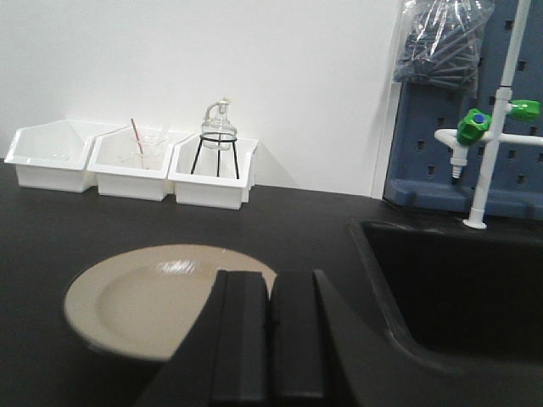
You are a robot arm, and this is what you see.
(1) Is pixel (288,234) set back farther from the camera than pixel (252,153)?
Solution: No.
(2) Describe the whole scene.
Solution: A dark gripper points out over a black countertop with a round beige dish on it and a black sink to the right. Three white bins stand in a row at the back, with a glass bottle on a black stand in the right one and a thin reddish stick in the middle one. On the right, a white tap with green knobs stands in front of a blue pegboard with a clear plastic bag of items hanging near the top.
(3) What's the spatial distance between pixel (181,302) and pixel (283,147)? No need to be exact.
Solution: 25 inches.
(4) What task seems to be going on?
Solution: The gripper seems to be approaching a round beige dish on the dark countertop, perhaps to pick it up.
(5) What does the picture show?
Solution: It shows a gripper's view of a lab-like black counter with a beige dish, a black sink, white bins and a white tap with green knobs.
